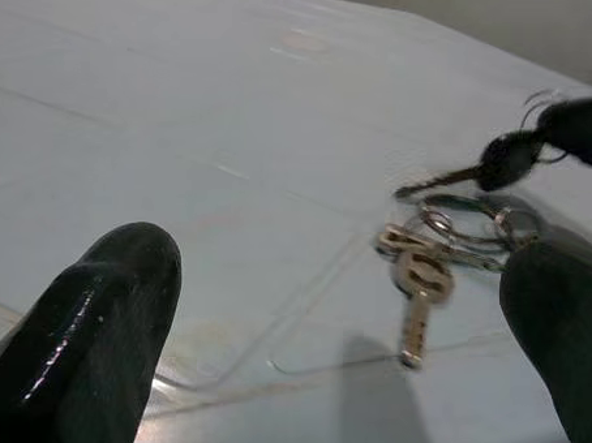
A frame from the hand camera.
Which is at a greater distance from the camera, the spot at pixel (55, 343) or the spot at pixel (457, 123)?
The spot at pixel (457, 123).
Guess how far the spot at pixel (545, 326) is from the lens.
8.9 cm.
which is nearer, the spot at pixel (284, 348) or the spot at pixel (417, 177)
The spot at pixel (284, 348).
